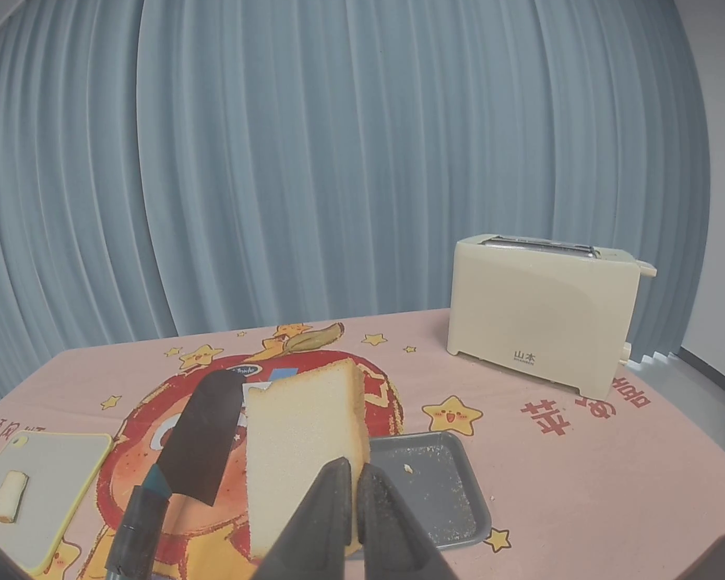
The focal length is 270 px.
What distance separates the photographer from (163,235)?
874 millimetres

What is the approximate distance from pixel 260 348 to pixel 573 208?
50.52 inches

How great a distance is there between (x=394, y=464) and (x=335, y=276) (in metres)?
0.846

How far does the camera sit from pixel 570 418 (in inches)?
8.78

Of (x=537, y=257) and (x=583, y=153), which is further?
(x=583, y=153)

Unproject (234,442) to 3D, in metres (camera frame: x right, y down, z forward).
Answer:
(-0.133, 0.154, 0.234)

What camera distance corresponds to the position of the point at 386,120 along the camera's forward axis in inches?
34.40

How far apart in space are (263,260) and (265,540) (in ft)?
3.218

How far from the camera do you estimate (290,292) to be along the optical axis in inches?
40.40

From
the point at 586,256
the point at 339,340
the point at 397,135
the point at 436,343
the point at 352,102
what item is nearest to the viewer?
the point at 586,256

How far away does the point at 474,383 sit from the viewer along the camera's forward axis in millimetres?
304

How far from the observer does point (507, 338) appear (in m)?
0.308

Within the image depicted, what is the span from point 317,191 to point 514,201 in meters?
0.747

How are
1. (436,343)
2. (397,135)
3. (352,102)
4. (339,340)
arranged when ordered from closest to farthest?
(436,343), (339,340), (352,102), (397,135)

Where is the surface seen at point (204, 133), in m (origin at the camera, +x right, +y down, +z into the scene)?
(-0.554, -0.576, 0.832)

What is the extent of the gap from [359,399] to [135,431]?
33.4 cm

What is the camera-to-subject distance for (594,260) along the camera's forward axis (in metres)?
0.229

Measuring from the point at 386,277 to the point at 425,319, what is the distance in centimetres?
55.0

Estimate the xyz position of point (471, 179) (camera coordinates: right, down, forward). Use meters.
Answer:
(0.395, -0.414, 0.942)

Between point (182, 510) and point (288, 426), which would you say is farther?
point (182, 510)

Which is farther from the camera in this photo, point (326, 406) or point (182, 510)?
point (182, 510)

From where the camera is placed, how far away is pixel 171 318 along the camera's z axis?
99.5 cm

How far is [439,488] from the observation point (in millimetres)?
174
